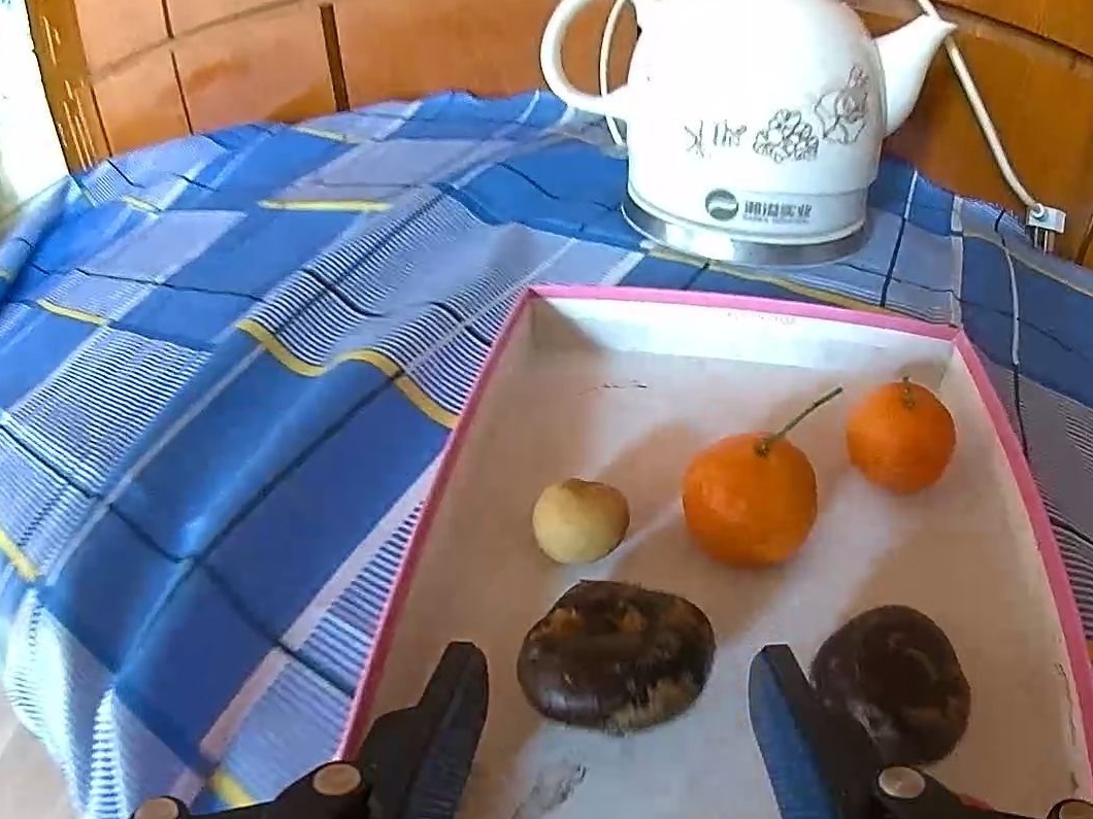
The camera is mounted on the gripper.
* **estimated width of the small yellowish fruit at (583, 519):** 1 inch.
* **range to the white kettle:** 10 inches.
